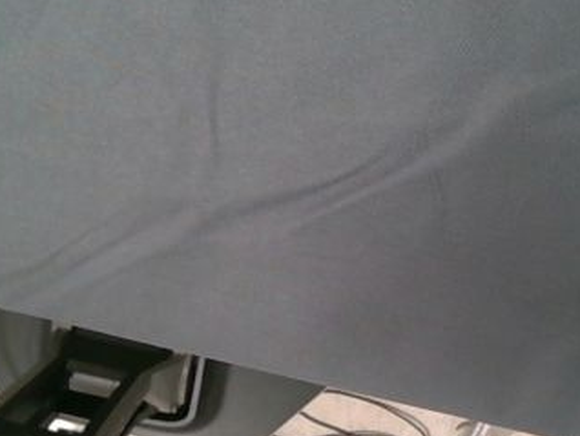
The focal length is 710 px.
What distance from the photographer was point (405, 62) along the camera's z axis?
220 millimetres

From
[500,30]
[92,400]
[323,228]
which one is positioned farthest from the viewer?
[92,400]

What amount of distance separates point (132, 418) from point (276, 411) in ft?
0.77

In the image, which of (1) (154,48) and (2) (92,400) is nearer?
(1) (154,48)

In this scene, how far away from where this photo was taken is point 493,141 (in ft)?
0.74

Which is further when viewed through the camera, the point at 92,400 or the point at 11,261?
the point at 92,400

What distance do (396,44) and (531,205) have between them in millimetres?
68

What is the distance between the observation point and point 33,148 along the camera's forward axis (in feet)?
0.79

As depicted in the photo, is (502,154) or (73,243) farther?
(73,243)

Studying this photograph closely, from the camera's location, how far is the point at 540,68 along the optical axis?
21.5 cm

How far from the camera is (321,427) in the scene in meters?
1.33

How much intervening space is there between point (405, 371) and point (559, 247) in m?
0.07

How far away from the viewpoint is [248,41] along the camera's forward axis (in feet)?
0.73

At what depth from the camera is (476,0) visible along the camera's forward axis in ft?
0.69

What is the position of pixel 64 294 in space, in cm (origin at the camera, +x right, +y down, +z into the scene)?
(-8.2, 2.8, 26.0)

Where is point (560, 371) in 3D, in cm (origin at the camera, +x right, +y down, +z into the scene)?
(10.1, 5.7, 25.1)

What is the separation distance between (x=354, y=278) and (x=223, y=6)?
9.7 centimetres

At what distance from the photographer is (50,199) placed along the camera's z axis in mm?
247

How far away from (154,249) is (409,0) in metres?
0.12

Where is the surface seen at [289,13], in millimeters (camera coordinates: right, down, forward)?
(0, -60, 219)

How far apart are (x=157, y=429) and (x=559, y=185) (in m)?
0.86

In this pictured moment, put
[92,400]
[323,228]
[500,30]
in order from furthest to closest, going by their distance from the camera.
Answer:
[92,400]
[323,228]
[500,30]

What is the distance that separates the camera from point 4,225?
0.828ft
